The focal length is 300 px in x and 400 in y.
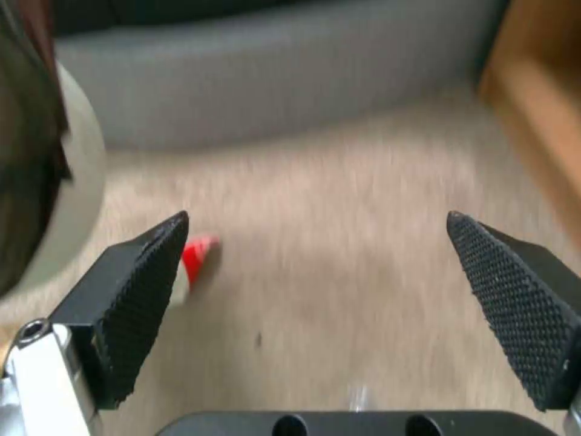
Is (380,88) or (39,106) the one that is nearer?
(39,106)

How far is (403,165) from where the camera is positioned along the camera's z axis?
589 mm

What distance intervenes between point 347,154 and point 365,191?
0.258 feet

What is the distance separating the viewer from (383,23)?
1.775ft

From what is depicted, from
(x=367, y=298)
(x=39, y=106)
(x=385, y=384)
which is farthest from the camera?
(x=367, y=298)

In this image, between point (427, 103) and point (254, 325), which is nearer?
point (254, 325)

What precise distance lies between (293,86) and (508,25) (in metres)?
0.420

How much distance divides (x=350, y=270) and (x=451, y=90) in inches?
17.15

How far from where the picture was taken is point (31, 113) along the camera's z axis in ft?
0.483

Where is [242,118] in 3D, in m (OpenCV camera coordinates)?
(-0.103, -0.150, 0.602)

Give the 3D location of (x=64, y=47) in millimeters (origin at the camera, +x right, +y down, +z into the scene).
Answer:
(-397, -221, 507)

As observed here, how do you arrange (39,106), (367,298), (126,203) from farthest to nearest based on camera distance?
(126,203)
(367,298)
(39,106)

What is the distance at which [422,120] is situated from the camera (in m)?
0.643

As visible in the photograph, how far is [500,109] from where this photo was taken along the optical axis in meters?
0.606

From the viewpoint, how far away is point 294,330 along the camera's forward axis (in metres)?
0.449

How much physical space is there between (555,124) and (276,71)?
1.661ft

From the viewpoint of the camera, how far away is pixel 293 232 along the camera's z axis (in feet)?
1.736

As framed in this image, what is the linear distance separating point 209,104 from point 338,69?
10.12 inches

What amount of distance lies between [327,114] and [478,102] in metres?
0.342

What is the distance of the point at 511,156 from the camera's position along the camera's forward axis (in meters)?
0.581

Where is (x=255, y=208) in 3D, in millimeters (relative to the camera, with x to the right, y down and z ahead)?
(-70, -13, 558)

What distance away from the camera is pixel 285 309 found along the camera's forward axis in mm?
464
